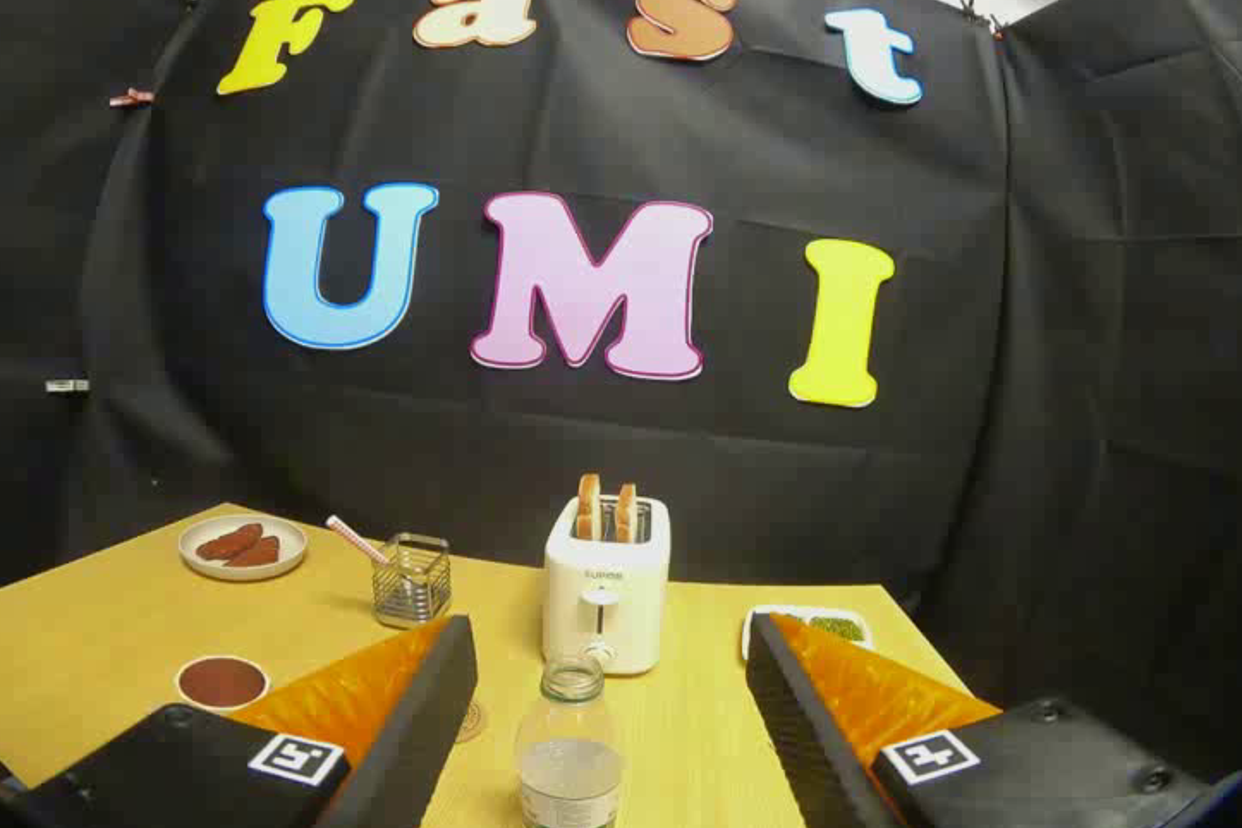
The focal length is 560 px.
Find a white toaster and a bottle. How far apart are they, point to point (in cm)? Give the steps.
White toaster: at (600, 574), depth ≈ 47.1 cm
Bottle: at (571, 760), depth ≈ 21.5 cm
Gap across the image ≈ 2.0 cm
Depth gap = 47.1 - 21.5 = 25.6 cm
Straight-line distance = sqrt(gap across the image^2 + depth gap^2) = sqrt(2.0^2 + 25.6^2) = 25.7 cm
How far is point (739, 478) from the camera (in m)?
0.82
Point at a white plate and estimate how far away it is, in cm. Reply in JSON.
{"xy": [212, 528], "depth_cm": 65.2}
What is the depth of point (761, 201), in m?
0.80
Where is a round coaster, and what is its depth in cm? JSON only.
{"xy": [219, 682], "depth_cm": 28.1}
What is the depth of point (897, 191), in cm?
79.9
